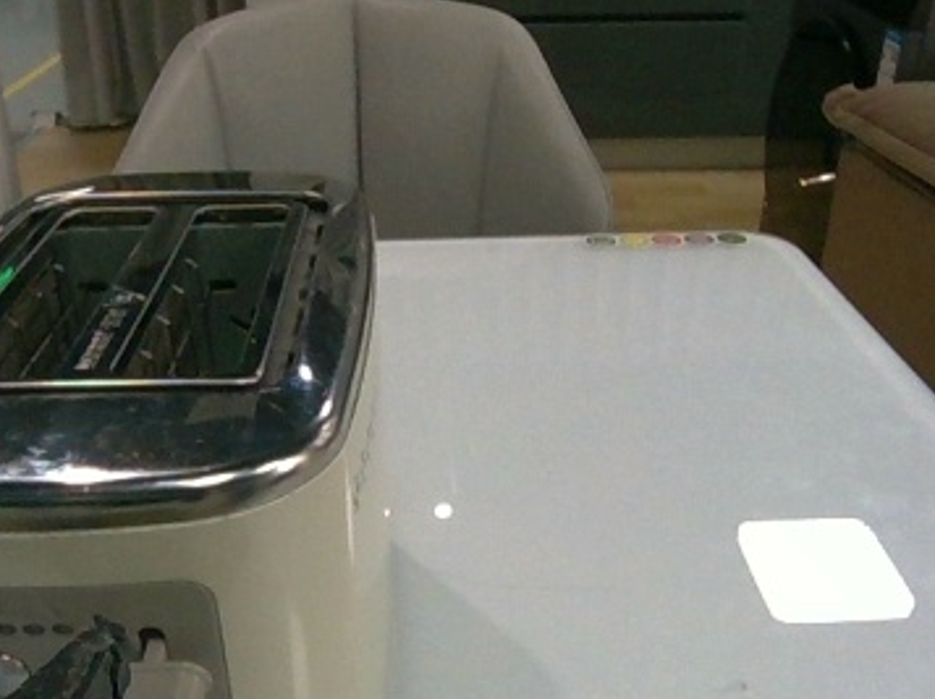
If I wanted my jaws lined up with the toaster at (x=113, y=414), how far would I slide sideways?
Approximately 3.6 inches left.

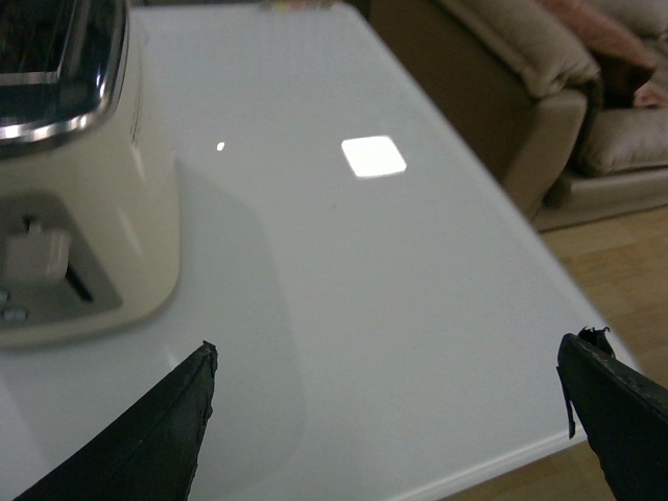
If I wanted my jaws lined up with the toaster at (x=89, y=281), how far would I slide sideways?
Approximately 6.2 inches left.

